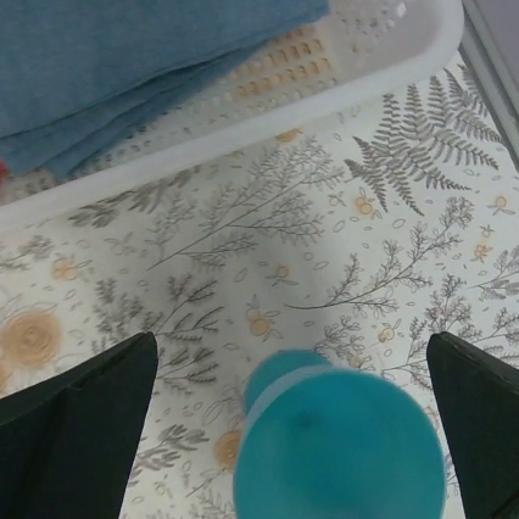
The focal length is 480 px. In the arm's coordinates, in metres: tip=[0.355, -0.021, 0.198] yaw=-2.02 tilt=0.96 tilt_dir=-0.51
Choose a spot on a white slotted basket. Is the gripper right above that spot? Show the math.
White slotted basket: at (386, 37)
Going straight down, the gripper lands at: (273, 332)
Offset right in the image ≈ 0.070 m
Offset up in the image ≈ 0.188 m
Image right, in the arm's axes = (cos(yaw), sin(yaw)) = (cos(-2.02), sin(-2.02)) = (-0.434, -0.901)
Image up, in the arm's axes = (-sin(yaw), cos(yaw)) = (0.901, -0.434)
Move = offset right * image right + offset up * image up = 0.070 * (-0.434, -0.901) + 0.188 * (0.901, -0.434) = (0.139, -0.145) m
New position = tip + move = (0.355, -0.021) + (0.139, -0.145) = (0.494, -0.166) m
Length of the move = sqrt(0.139^2 + (-0.145)^2) = 0.201 m
Lined up (within 0.02 m)? 0.201 >= 0.02, so no
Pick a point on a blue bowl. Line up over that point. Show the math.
Blue bowl: at (341, 469)
Going straight down, the gripper lands at: (273, 332)
Offset right in the image ≈ 0.023 m
Offset up in the image ≈ -0.055 m
Image right, in the arm's axes = (cos(yaw), sin(yaw)) = (cos(-2.02), sin(-2.02)) = (-0.434, -0.901)
Image up, in the arm's axes = (-sin(yaw), cos(yaw)) = (0.901, -0.434)
Move = offset right * image right + offset up * image up = 0.023 * (-0.434, -0.901) + (-0.055) * (0.901, -0.434) = (-0.060, 0.003) m
New position = tip + move = (0.355, -0.021) + (-0.060, 0.003) = (0.295, -0.018) m
Length of the move = sqrt((-0.060)^2 + 0.003^2) = 0.060 m
Already lined up (within 0.02 m)? 0.060 >= 0.02, so no
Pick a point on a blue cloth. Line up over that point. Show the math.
Blue cloth: at (54, 70)
Going straight down, the gripper lands at: (273, 332)
Offset right in the image ≈ -0.138 m
Offset up in the image ≈ 0.162 m
Image right, in the arm's axes = (cos(yaw), sin(yaw)) = (cos(-2.02), sin(-2.02)) = (-0.434, -0.901)
Image up, in the arm's axes = (-sin(yaw), cos(yaw)) = (0.901, -0.434)
Move = offset right * image right + offset up * image up = -0.138 * (-0.434, -0.901) + 0.162 * (0.901, -0.434) = (0.206, 0.054) m
New position = tip + move = (0.355, -0.021) + (0.206, 0.054) = (0.561, 0.033) m
Length of the move = sqrt(0.206^2 + 0.054^2) = 0.213 m
Already lined up (within 0.02 m)? 0.213 >= 0.02, so no
